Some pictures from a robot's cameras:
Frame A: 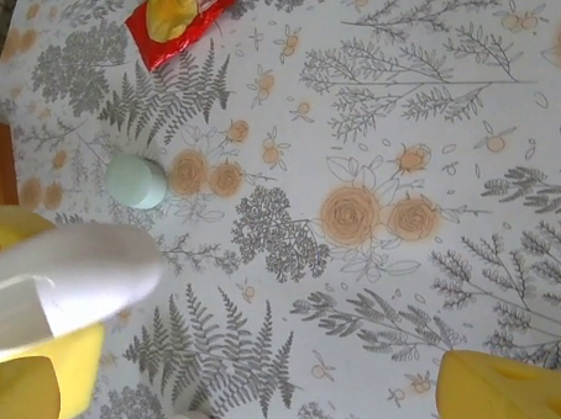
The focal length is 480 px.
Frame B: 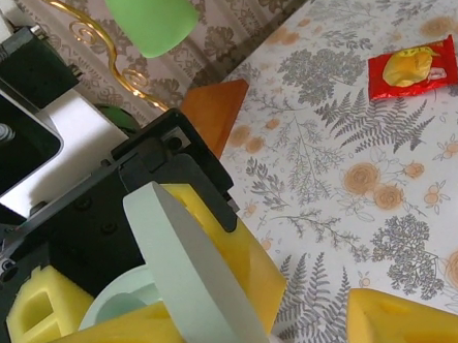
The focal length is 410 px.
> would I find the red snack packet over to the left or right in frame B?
right
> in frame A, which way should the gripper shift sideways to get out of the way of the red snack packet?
right
